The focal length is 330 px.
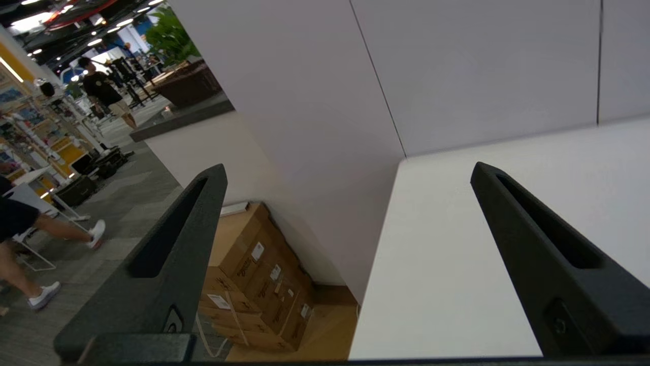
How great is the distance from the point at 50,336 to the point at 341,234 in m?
2.43

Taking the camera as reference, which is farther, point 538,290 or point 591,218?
point 591,218

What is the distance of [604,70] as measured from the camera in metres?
0.60

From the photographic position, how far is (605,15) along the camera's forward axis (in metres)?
0.55

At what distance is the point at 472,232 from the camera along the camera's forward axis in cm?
58.4

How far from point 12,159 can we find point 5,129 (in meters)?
0.44

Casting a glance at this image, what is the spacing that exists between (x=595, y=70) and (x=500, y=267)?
1.384 ft

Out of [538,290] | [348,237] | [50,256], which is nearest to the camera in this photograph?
[538,290]

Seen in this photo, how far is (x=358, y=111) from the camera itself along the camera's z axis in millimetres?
824

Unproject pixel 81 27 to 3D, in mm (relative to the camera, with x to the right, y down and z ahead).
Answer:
(-3608, -2321, 4709)

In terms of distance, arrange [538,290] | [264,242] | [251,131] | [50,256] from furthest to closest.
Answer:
[50,256]
[264,242]
[251,131]
[538,290]

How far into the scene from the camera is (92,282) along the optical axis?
102.18 inches

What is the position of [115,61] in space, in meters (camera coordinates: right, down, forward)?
(-2.863, -1.680, 4.331)

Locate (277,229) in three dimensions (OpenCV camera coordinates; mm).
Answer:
(-222, 172, 1371)

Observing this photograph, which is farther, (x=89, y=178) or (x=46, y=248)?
(x=89, y=178)

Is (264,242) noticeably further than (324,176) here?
Yes

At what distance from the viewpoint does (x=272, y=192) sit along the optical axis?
1.24 meters

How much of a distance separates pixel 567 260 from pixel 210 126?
1.17m

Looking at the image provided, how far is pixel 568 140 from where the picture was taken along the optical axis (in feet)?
2.16

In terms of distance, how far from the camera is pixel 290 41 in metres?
0.76

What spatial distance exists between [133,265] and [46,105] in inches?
229.90

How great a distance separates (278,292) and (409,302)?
0.89 m

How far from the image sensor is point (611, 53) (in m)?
0.58
